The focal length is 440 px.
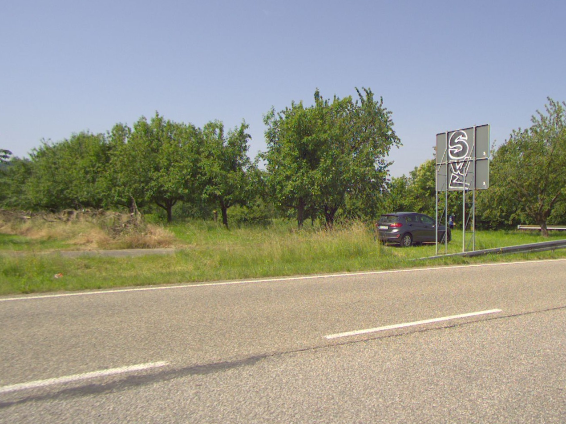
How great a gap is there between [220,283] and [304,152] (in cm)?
1351

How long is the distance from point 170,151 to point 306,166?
11.0 m

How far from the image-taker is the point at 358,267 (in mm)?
10508

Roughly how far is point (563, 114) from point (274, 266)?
25565mm

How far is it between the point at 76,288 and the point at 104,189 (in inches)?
875

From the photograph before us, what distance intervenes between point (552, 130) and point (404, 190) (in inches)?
1414

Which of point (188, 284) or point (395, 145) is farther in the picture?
point (395, 145)

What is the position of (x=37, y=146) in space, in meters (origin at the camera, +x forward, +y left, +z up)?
(42.47, 22.47, 5.85)

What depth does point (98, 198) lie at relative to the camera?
115ft

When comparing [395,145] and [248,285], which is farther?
[395,145]

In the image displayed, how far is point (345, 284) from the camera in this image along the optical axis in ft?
26.8

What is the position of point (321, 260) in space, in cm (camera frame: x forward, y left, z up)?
(1099, -98, -117)

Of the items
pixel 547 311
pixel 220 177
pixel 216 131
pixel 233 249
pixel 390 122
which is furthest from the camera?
pixel 390 122

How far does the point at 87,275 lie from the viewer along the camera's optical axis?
30.2ft

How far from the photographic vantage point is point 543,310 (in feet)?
20.3

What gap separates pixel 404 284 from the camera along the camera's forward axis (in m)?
8.28

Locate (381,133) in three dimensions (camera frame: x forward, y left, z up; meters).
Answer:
(27.15, -6.23, 4.77)

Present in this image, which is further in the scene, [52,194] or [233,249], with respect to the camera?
[52,194]

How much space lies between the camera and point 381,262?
1101 cm

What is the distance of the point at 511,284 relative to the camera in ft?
27.4

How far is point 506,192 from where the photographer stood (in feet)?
90.2

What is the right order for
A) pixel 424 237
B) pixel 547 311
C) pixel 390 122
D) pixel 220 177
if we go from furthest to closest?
pixel 390 122 > pixel 220 177 > pixel 424 237 > pixel 547 311

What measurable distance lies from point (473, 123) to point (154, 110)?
2227 centimetres
